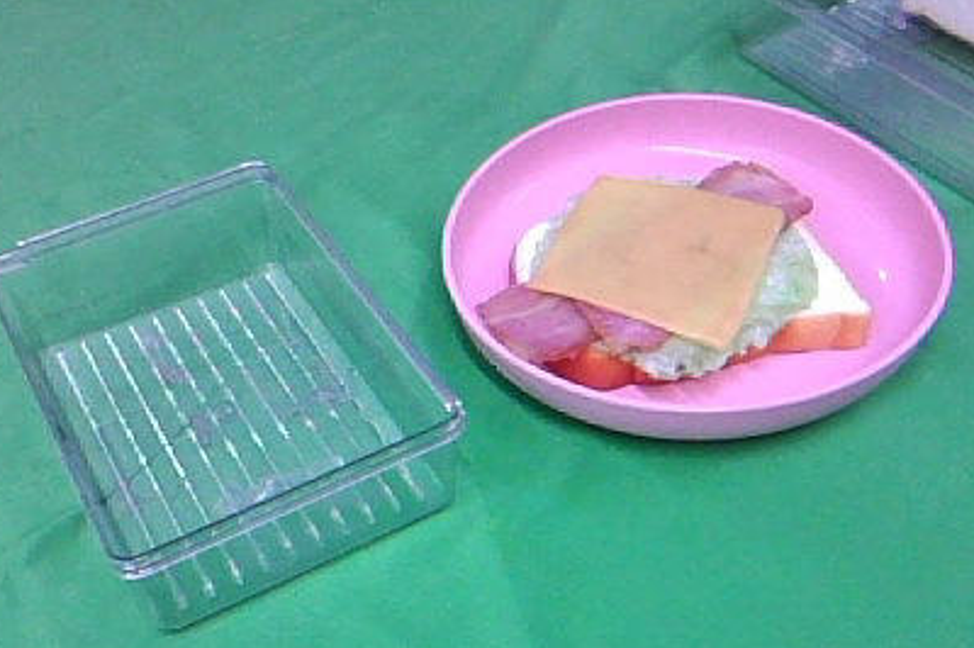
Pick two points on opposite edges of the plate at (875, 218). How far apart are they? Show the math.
True size ≈ 20.9 cm
Edges: (441, 265), (953, 265)
Size in pixels = 953 - 441 = 512 px
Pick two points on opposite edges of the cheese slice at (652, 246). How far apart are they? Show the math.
True size ≈ 9.0 cm
Edges: (564, 217), (761, 282)
Size in pixels = √((761 - 564)² + (282 - 217)²) = 207 px
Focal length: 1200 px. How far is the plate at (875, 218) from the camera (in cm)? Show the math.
Distance = focal length · true size / size in pixels = 1200 · 20.9 / 512 = 49.0 cm
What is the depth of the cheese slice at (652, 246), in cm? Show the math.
Distance = focal length · true size / size in pixels = 1200 · 9.0 / 207 = 52.2 cm
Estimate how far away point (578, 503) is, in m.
0.462
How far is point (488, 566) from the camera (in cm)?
44.5
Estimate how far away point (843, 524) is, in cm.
44.7
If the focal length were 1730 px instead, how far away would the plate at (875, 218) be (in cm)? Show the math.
Distance = focal length · true size / size in pixels = 1730 · 20.9 / 512 = 70.6 cm
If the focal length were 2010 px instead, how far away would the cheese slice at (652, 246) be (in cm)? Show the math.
Distance = focal length · true size / size in pixels = 2010 · 9.0 / 207 = 87.4 cm
